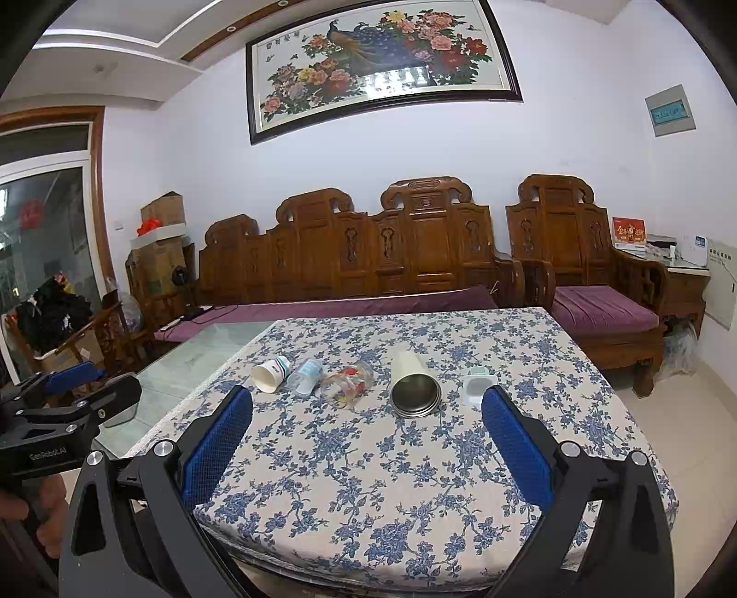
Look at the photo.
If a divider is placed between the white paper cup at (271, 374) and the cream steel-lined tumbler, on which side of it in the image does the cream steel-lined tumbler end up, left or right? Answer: right
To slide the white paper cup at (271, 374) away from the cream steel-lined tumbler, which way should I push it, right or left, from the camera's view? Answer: left
